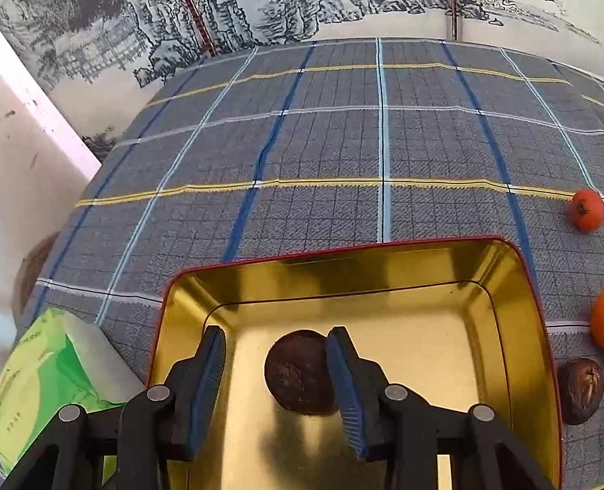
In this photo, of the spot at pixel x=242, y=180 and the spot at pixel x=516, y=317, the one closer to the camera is the spot at pixel x=516, y=317.
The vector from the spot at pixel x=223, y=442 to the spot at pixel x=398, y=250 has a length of 13.6cm.
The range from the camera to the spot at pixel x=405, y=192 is 21.2cm.
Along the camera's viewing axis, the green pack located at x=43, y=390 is 10.9cm out.
